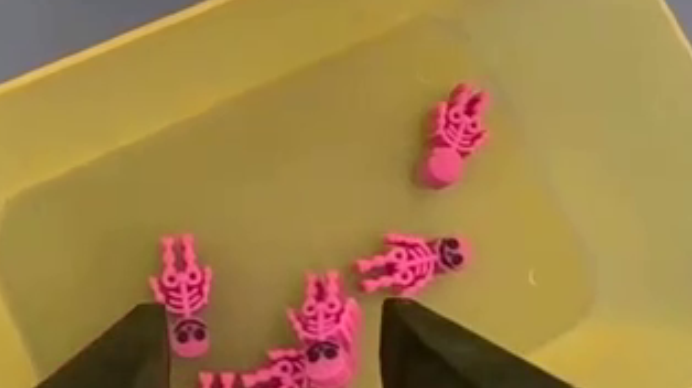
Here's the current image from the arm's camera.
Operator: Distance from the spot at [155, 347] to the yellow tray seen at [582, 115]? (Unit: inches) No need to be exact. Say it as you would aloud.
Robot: Seven inches.
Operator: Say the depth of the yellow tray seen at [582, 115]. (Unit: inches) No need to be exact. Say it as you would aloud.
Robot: Nine inches.
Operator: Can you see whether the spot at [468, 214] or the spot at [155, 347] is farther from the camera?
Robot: The spot at [468, 214].
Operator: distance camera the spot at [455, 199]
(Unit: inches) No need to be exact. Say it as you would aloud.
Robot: Nine inches.
